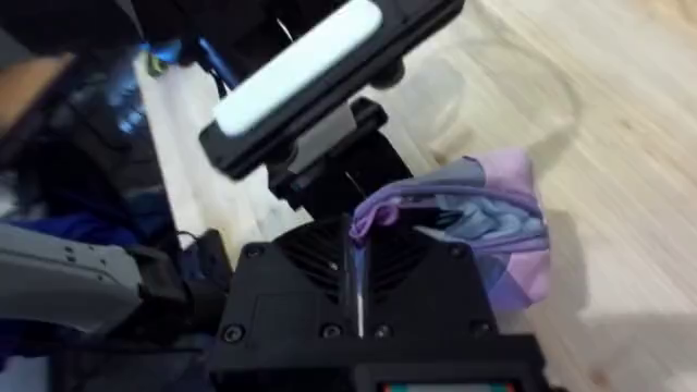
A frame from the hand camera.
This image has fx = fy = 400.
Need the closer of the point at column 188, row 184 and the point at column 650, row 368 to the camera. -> the point at column 650, row 368
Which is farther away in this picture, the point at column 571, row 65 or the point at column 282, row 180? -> the point at column 571, row 65
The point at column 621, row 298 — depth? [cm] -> 31.1 centimetres
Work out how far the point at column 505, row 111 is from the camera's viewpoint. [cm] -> 39.2 centimetres
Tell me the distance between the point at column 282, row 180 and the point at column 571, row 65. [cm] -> 29.1 centimetres
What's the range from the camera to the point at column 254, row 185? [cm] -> 53.1 centimetres
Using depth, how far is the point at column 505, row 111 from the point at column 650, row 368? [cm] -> 24.1 centimetres
